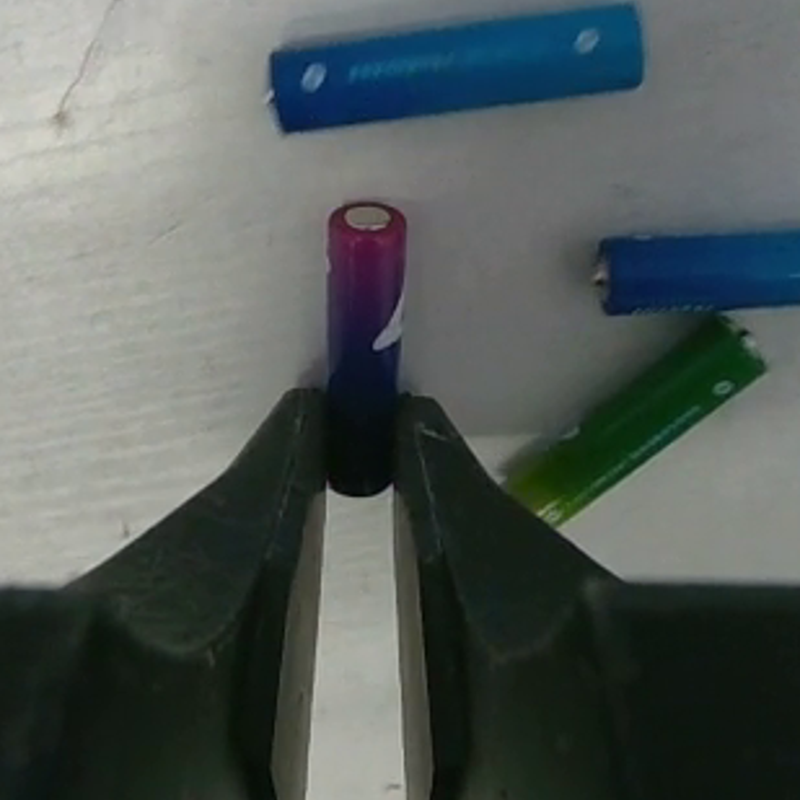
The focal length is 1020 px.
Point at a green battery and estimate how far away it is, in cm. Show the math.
Position in the image: (713, 361)
Endpoints: (615, 394), (658, 452)
Size in pixels = √((658 − 615)² + (452 − 394)²) = 72 px
True size ≈ 1.0 cm
Distance = focal length × true size / size in pixels = 1020 × 1.0 / 72 = 14.2 cm
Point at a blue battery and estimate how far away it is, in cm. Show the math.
Position in the image: (565, 55)
Endpoints: (270, 93), (639, 44)
Size in pixels = √((639 − 270)² + (93 − 44)²) = 372 px
True size ≈ 4.3 cm
Distance = focal length × true size / size in pixels = 1020 × 4.3 / 372 = 11.8 cm
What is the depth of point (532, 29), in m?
0.116
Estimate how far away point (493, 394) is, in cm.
14.9
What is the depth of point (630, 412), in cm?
14.1
